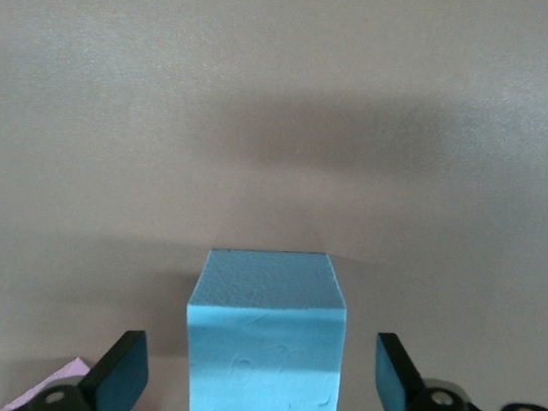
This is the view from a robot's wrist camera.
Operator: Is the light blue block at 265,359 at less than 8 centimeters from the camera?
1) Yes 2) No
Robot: 2
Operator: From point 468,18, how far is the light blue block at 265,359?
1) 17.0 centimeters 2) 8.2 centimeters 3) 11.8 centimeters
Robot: 1
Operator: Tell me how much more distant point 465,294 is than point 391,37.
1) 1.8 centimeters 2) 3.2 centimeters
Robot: 2
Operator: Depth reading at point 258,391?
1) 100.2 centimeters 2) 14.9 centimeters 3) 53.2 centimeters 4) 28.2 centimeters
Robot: 2
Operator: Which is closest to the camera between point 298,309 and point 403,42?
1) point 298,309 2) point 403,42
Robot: 1
